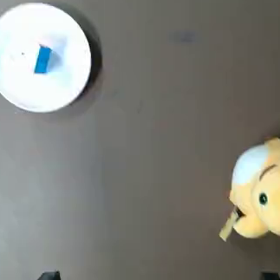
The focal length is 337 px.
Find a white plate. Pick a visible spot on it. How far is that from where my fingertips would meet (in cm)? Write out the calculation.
Where the fingertips would meet: pixel (164, 274), depth ≈ 15.6 cm
White plate: pixel (8, 78), depth ≈ 59.6 cm
Forward = object depth - fingertip depth = 59.6 - 15.6 = 44.0 cm
Right of the fingertips ≈ -30.2 cm
Down from the fingertips ≈ -19.4 cm
Distance = √(forward² + right² + down²) = √(44.0² + (-30.2)² + (-19.4)²) = 56.8 cm
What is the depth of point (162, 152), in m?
0.626
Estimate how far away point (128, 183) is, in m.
0.633
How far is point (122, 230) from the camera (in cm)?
64.5
